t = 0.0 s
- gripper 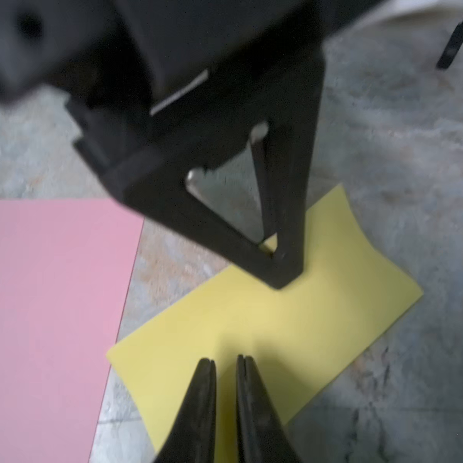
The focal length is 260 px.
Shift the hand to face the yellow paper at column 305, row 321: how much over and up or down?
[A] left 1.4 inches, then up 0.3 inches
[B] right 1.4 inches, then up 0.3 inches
B

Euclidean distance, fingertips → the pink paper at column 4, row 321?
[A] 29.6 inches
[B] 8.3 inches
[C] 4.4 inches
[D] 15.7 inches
C

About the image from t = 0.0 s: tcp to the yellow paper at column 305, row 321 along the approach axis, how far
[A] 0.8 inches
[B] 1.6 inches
A

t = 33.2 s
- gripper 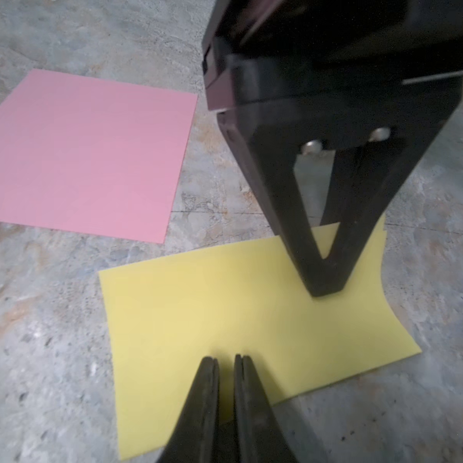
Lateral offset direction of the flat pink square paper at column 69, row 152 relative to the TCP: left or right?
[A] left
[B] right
A

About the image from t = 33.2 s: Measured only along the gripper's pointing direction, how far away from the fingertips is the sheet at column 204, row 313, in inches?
0.7 inches.

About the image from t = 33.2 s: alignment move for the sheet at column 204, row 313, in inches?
Left 0.3 inches, then up 0.4 inches.

